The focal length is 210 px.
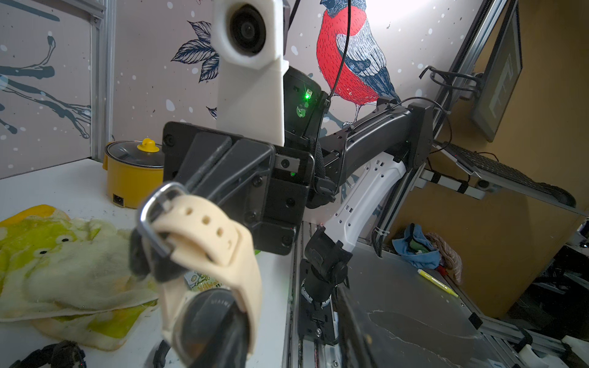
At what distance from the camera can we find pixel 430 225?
787mm

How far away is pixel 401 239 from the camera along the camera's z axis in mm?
775

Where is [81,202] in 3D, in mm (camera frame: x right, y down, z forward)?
(-511, 51, 496)

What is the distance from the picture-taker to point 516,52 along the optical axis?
54.0cm

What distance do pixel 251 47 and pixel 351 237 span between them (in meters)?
0.373

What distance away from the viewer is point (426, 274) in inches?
27.38

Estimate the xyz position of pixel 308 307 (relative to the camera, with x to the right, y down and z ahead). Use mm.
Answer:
(33, 250, 432)

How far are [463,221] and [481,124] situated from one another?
419 mm

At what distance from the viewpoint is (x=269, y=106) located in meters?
0.129

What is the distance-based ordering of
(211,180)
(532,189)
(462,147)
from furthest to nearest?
(462,147)
(532,189)
(211,180)

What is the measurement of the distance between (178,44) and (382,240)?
885mm

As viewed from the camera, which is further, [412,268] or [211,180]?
[412,268]

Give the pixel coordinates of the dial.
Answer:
(203, 320)

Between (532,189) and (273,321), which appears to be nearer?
(273,321)

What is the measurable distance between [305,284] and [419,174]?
49.8cm

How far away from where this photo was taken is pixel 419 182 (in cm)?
68.9

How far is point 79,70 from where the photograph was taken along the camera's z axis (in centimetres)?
60.1

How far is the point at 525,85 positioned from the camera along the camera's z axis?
657 millimetres
